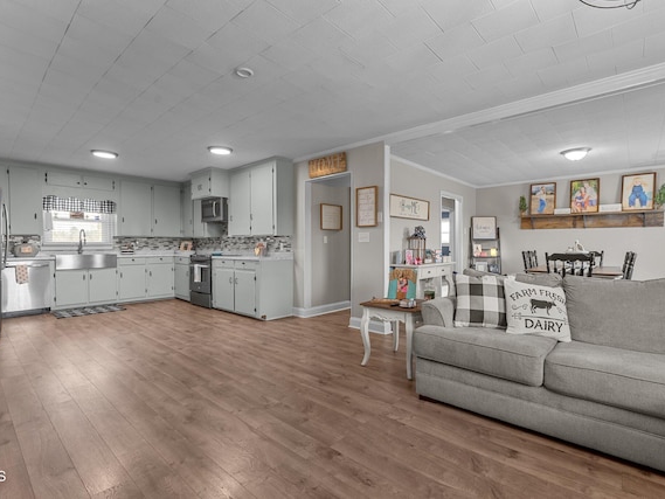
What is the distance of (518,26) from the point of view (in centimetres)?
216

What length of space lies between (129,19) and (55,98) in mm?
1800

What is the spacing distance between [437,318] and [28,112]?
4516 mm

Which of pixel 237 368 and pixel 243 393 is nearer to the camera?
pixel 243 393

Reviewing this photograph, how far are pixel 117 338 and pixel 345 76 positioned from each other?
3.89m

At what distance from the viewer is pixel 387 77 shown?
9.31 feet

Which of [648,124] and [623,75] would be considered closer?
[623,75]

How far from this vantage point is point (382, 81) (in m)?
2.90

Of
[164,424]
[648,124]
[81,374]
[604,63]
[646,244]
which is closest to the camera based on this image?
[164,424]

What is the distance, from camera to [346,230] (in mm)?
6187

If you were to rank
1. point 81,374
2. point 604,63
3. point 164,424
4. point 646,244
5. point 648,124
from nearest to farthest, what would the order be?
1. point 164,424
2. point 604,63
3. point 81,374
4. point 648,124
5. point 646,244

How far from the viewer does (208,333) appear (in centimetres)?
443

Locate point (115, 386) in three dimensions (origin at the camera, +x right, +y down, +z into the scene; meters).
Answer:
(-1.71, 1.08, 2.79)

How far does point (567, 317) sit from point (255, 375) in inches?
96.2

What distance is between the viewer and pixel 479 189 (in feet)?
26.5

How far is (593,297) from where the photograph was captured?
2327 millimetres

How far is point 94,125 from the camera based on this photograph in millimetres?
4053

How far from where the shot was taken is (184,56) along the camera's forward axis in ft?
8.38

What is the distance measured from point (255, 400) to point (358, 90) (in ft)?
8.76

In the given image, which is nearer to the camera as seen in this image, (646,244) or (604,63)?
(604,63)

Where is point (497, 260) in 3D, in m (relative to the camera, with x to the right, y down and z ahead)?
(3.73, 0.24, 7.75)

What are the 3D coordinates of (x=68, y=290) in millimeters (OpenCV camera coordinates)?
(-4431, 687, 5955)

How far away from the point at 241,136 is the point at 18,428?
344cm
